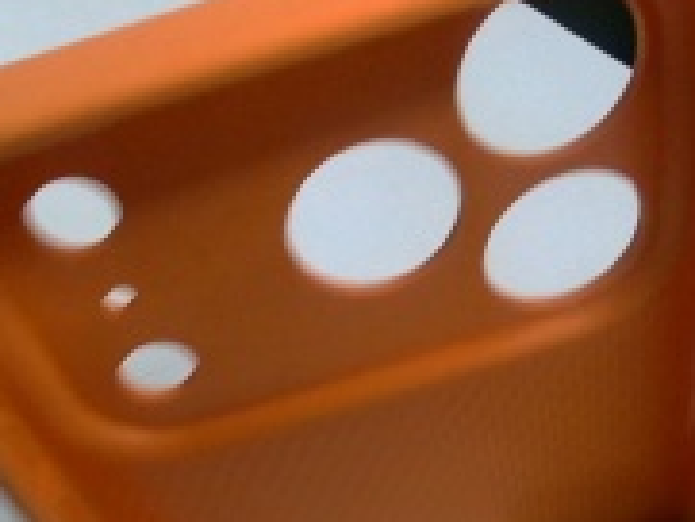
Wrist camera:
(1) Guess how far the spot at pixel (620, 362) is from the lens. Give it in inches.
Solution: It's about 3.8 inches away.
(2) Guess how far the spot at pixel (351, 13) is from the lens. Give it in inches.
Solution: It's about 2.4 inches away.
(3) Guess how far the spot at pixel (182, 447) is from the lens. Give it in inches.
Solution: It's about 3.6 inches away.
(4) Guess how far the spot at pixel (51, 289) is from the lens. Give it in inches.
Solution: It's about 2.6 inches away.
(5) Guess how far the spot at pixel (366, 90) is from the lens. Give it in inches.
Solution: It's about 2.4 inches away.
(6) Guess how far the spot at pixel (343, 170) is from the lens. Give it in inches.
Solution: It's about 13.4 inches away.
